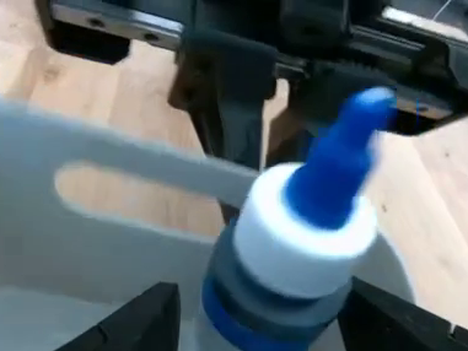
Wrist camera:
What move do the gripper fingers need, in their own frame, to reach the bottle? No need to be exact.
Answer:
right 0.00 meters; up 0.02 meters; back 0.03 meters
